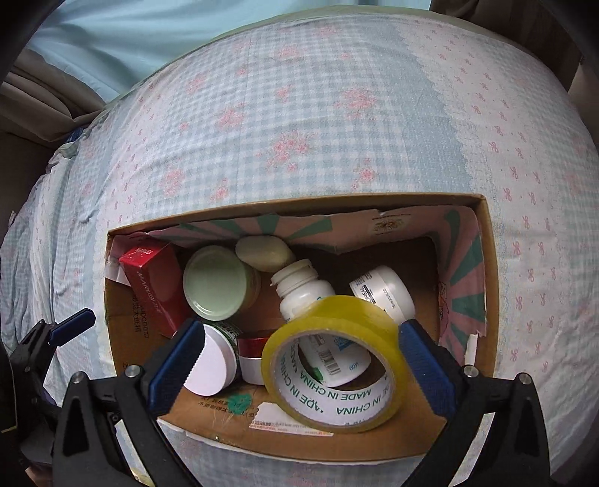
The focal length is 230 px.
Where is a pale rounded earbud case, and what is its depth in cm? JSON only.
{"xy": [264, 253], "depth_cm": 18.3}
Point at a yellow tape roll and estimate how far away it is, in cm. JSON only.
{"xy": [333, 360], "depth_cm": 16.1}
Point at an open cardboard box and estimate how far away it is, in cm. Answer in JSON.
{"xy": [487, 285], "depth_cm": 10.0}
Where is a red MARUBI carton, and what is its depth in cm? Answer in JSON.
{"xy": [157, 289], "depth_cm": 17.6}
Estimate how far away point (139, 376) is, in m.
0.063
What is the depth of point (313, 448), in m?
0.116
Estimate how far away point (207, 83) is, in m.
0.292
